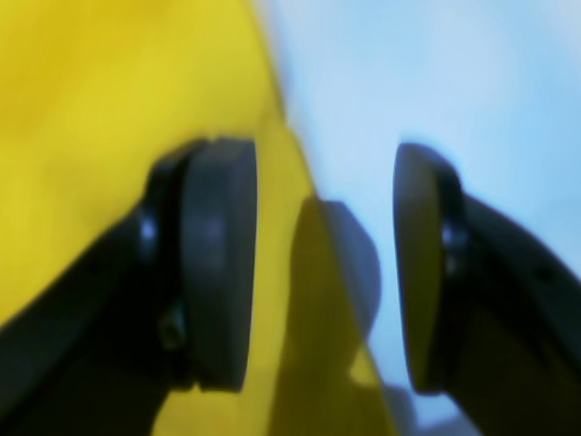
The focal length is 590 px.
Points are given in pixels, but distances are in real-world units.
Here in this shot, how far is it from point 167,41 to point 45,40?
41 millimetres

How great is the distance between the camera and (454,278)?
0.279ft

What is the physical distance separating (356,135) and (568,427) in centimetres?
10.1

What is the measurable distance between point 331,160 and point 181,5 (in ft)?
0.20

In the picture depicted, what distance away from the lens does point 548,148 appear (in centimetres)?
13.9

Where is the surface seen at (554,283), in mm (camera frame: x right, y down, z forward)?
(34, 9, 75)

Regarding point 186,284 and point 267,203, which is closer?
point 186,284

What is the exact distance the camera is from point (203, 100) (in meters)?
0.17

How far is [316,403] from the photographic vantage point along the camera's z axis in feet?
0.51

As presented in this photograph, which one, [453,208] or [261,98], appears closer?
[453,208]

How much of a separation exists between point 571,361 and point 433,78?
99 mm

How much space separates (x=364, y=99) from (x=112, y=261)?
8.8cm

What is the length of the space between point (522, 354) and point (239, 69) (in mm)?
115

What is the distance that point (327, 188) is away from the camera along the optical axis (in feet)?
0.51

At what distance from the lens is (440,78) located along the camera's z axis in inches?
5.76

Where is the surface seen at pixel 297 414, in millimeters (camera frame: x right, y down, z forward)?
(2, 52, 156)

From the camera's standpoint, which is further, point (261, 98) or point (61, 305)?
point (261, 98)

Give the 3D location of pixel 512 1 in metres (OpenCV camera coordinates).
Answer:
(0.055, -0.053, 0.141)

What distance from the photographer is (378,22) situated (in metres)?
0.15

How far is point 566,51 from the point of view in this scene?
13.8cm

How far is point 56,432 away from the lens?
0.07 m
